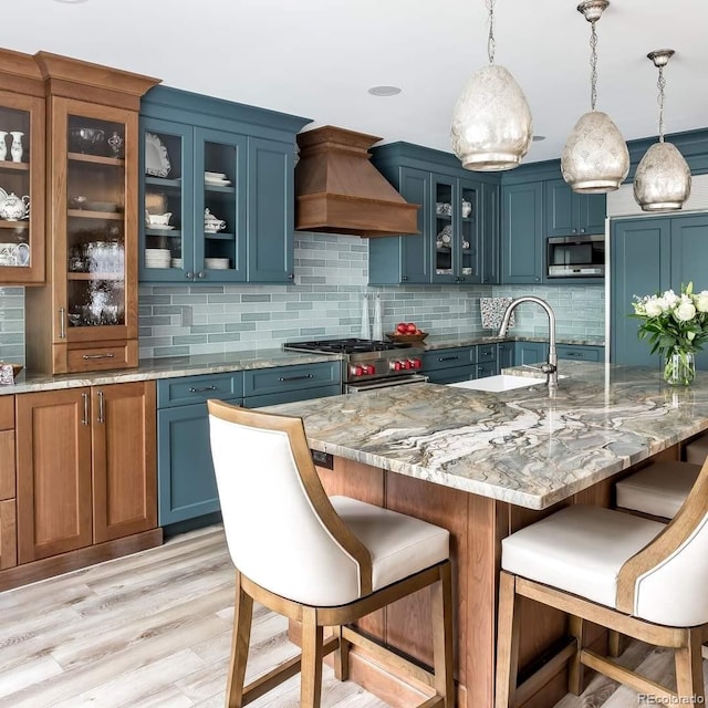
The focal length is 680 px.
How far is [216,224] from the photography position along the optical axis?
161 inches

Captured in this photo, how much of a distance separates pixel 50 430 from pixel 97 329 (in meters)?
0.59

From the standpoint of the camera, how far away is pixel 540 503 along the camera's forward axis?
1490 mm

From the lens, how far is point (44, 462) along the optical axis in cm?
315

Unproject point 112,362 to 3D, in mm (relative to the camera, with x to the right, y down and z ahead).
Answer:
(-1258, 43, 3555)

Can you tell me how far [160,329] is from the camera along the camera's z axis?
13.8 feet

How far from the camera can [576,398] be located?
2754mm

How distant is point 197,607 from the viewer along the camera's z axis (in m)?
2.87

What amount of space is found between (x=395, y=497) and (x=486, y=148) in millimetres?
1105

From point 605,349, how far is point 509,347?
90 cm

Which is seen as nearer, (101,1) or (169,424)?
(101,1)

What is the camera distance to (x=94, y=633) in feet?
8.75

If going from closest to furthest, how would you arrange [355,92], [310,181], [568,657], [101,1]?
[568,657] < [101,1] < [355,92] < [310,181]

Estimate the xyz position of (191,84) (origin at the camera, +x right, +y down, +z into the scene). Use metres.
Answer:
(-0.86, -1.44, 3.64)

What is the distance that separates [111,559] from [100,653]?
0.93 meters

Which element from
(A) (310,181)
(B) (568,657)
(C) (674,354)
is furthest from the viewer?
(A) (310,181)

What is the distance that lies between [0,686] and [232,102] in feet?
10.2

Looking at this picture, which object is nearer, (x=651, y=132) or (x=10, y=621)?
(x=10, y=621)

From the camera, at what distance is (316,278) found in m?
5.11

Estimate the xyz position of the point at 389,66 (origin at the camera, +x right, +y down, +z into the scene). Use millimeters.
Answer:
(178, -1425, 3391)

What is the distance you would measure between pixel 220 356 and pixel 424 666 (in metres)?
2.54

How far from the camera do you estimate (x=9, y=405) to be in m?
3.01
